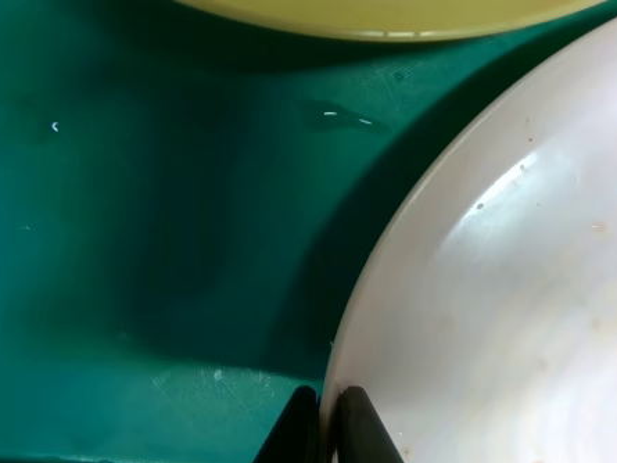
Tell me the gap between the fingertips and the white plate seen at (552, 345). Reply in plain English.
2.2 inches.
